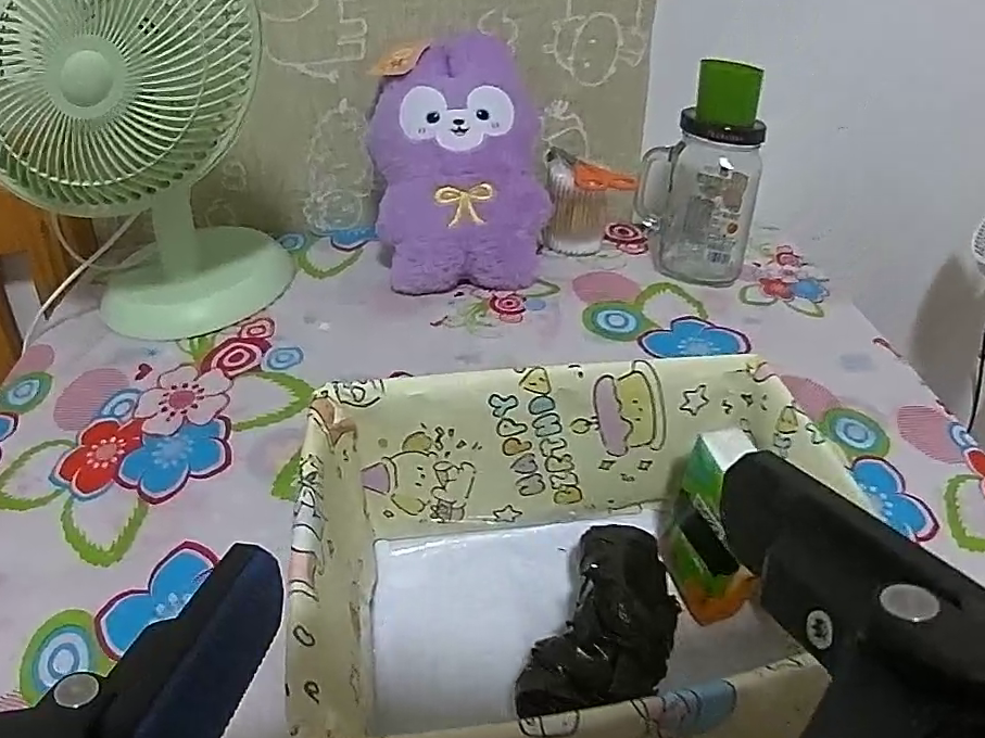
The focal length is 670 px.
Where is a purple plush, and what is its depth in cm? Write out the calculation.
Position in the image: (453, 137)
Edge pixels: (380, 173), (536, 155)
Apparent span = √((536 - 380)² + (173 - 155)²) = 157 px
Physical span ≈ 12.5 cm
Distance from the camera = focal length × physical span / apparent span = 670 × 12.5 / 157 = 53.3 cm
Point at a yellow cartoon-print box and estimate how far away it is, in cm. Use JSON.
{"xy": [477, 450], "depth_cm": 27.8}
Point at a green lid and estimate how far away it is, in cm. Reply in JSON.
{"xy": [730, 88], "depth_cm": 47.5}
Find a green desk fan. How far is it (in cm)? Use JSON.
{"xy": [109, 39], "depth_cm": 29.1}
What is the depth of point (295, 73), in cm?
53.2
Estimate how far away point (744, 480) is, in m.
0.102
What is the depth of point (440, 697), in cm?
24.3
